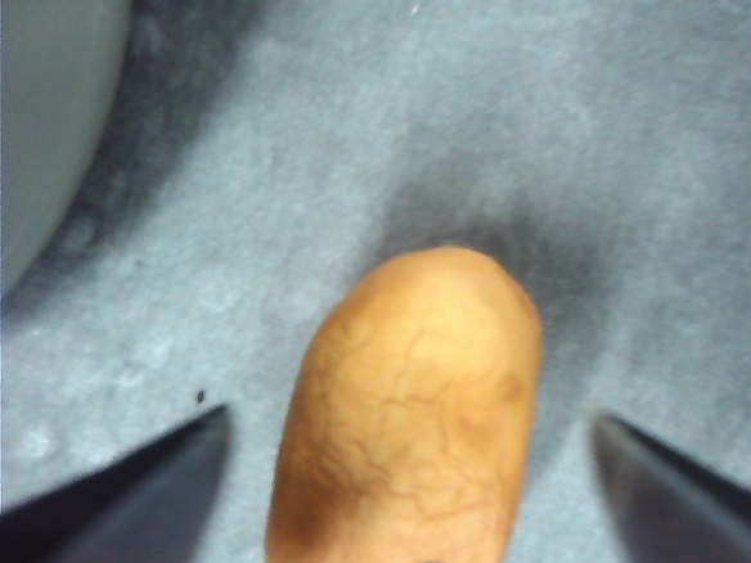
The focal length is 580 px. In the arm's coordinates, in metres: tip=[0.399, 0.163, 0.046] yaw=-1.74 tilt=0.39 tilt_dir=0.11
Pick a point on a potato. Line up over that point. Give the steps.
Potato: at (405, 437)
Going straight down, the gripper lands at: (421, 418)
Gap right in the picture ≈ 0.000 m
Gap up in the picture ≈ 0.001 m
Picture right, in the arm's axes = (cos(yaw), sin(yaw)) = (cos(-1.74), sin(-1.74)) = (-0.168, -0.986)
Picture up, in the arm's axes = (-sin(yaw), cos(yaw)) = (0.986, -0.168)
Move = gap right · picture right + gap up · picture up = 0.000 · (-0.168, -0.986) + 0.001 · (0.986, -0.168) = (0.001, 0.000) m
Goal = tip + move = (0.399, 0.163) + (0.001, 0.000) = (0.400, 0.163) m
Length of the move = √(0.001² + 0.000²) = 0.001 m
Lined up before the move (within 0.02 m)? 0.001 < 0.02, so yes
